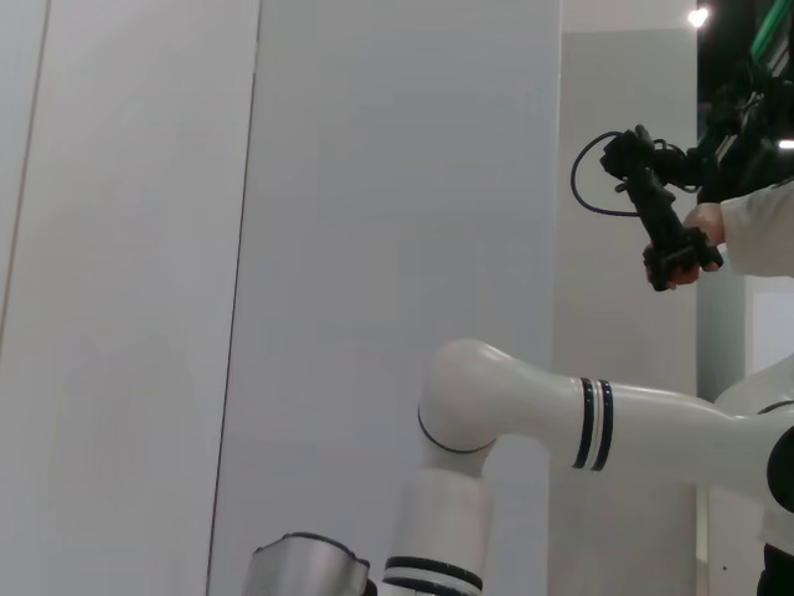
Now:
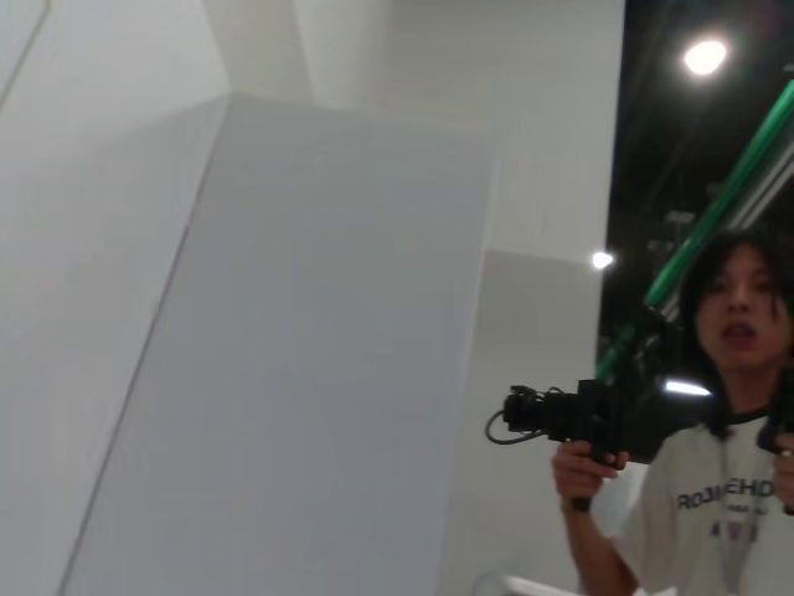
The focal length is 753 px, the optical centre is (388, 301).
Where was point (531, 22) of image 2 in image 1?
out of view
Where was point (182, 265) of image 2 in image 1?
[260, 112]
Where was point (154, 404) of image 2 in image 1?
[264, 251]
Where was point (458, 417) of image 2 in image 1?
[556, 219]
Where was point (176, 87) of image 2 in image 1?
out of view
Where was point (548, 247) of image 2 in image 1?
[637, 14]
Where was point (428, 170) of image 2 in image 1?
out of view
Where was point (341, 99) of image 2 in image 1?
out of view
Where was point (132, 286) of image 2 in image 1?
[218, 143]
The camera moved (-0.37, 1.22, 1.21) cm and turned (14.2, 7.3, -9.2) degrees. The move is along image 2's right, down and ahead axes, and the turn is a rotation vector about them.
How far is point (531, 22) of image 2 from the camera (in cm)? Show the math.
Match in image 1: out of view, so can't triangulate
Depth ≈ 246.3 cm
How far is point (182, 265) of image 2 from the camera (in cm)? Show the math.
Match in image 1: (260, 112)
Lens distortion: small
With the camera's turn undone = (260, 112) rotated by (-14.2, -7.3, 9.2) degrees = (182, 274)
Parallax in y = 274 − 265 = 9 px, too small to triangulate
Depth ≈ 96.8 cm
